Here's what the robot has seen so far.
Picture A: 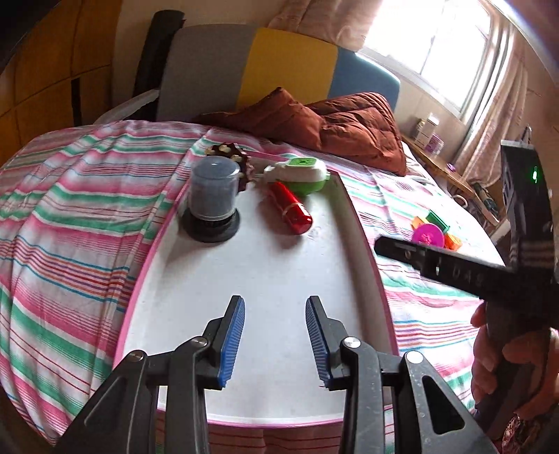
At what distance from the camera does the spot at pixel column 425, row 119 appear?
~41.4 in
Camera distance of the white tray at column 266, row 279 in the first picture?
~7.2 in
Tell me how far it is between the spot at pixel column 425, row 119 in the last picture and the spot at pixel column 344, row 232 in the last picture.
~60.4 in
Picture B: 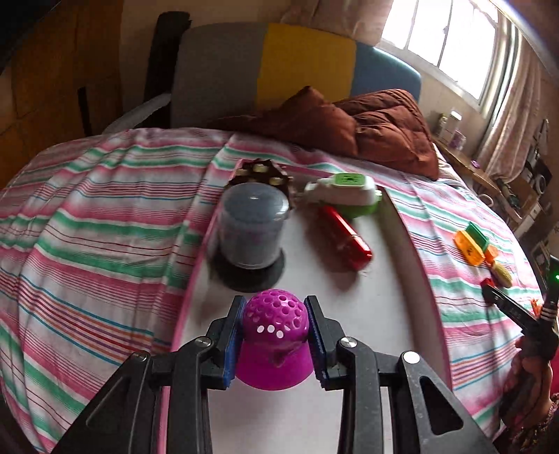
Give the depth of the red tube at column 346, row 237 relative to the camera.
~7.1 in
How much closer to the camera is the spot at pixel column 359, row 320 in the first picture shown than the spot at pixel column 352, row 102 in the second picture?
13.4 in
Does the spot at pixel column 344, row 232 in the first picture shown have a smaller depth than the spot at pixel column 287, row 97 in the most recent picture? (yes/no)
yes
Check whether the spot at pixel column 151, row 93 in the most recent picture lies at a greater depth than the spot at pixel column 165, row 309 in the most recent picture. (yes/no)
yes
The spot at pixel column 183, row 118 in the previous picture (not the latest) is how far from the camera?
~31.2 in
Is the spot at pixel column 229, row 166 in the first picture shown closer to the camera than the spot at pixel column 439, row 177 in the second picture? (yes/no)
yes
